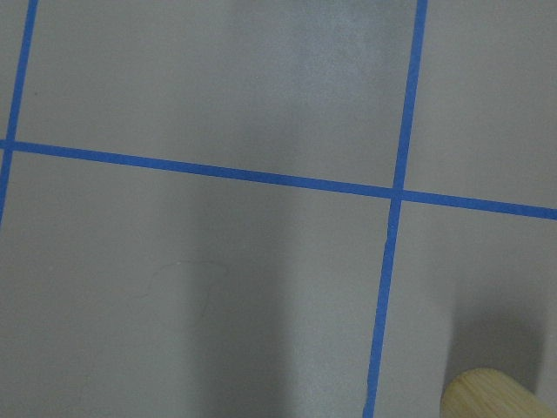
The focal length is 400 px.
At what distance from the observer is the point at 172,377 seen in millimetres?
396

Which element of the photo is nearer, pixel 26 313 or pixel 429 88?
pixel 429 88

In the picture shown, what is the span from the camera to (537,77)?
0.376 metres

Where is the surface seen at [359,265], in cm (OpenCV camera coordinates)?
(7.7, 5.5, 38.4)

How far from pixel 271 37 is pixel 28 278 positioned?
1.132 ft

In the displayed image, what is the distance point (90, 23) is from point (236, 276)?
299 millimetres

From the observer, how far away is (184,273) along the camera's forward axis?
398 mm

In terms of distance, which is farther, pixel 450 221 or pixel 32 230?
pixel 32 230

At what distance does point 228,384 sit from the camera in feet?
1.284

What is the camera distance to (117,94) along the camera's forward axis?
0.408m

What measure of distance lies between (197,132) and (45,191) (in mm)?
168

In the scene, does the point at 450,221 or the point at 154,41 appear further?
the point at 154,41

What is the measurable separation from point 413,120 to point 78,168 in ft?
1.101

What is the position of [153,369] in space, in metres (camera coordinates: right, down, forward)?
(-0.124, 0.160, 0.398)

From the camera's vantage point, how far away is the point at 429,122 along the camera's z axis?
1.255ft

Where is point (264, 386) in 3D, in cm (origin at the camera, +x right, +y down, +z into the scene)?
(-1.5, 17.2, 38.9)

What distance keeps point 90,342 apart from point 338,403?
0.252m

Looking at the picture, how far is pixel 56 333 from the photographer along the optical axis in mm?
406

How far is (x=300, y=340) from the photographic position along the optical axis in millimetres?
387

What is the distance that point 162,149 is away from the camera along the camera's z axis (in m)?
0.403

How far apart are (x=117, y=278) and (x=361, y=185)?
0.258 m
